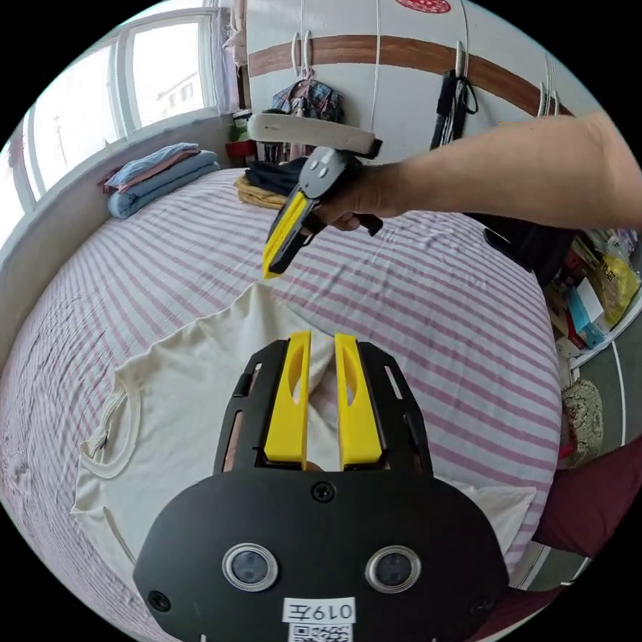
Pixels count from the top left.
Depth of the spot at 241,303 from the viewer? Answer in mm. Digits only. 356
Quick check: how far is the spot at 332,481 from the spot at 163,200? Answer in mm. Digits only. 1205
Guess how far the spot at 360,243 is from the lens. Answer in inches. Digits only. 18.5
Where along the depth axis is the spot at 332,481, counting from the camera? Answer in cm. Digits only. 4.6
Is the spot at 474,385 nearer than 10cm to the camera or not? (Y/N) N.
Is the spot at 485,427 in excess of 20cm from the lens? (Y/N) Y.
